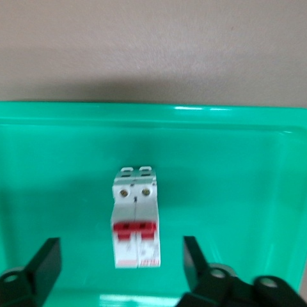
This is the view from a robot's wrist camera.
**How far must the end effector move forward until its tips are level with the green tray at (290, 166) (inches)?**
~2.5 in

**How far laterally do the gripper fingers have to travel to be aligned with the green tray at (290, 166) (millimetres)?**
right 150 mm

